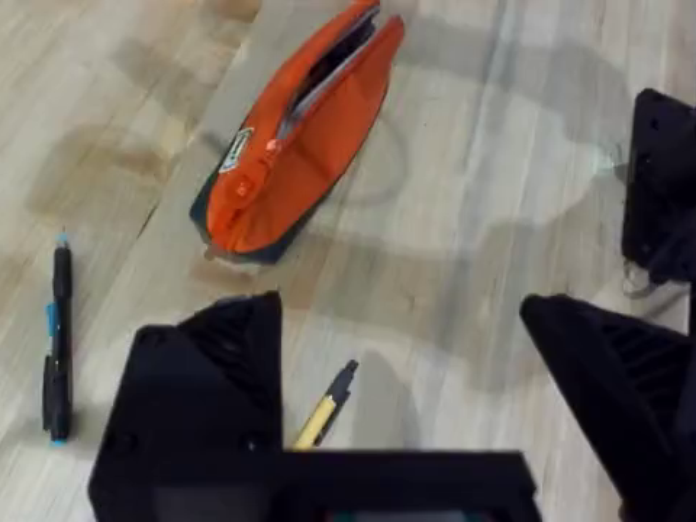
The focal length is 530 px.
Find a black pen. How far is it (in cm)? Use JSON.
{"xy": [58, 340], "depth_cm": 34.5}
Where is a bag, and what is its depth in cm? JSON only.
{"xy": [303, 132], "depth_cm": 34.3}
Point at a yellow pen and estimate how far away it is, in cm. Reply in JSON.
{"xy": [324, 406], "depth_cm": 36.2}
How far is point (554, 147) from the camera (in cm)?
49.7
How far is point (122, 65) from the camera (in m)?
0.437
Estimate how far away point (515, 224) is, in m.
0.457
